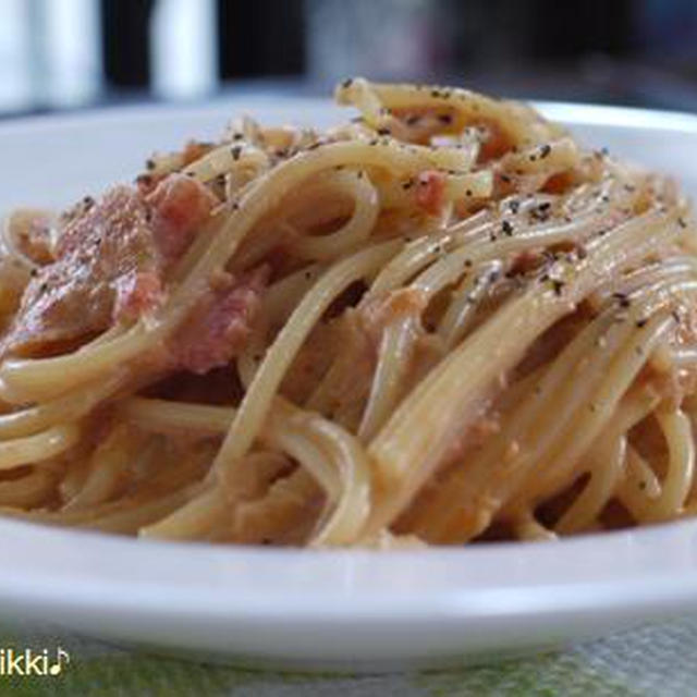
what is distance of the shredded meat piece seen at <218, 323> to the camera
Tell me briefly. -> Looks like 0.236 m.
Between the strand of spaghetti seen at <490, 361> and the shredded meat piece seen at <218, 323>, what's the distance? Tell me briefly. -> Roughly 0.030 m.
